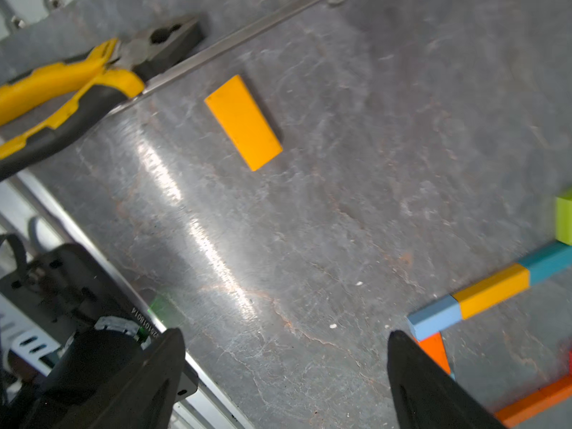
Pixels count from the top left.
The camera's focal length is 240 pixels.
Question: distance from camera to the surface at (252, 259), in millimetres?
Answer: 237 mm

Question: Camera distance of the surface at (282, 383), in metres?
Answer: 0.308 m

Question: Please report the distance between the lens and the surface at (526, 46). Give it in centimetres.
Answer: 20.9 cm

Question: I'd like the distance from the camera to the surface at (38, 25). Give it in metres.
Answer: 0.149 m

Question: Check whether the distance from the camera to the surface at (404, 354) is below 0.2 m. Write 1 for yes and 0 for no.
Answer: 1

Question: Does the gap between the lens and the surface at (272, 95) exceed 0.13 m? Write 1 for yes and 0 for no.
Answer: 1

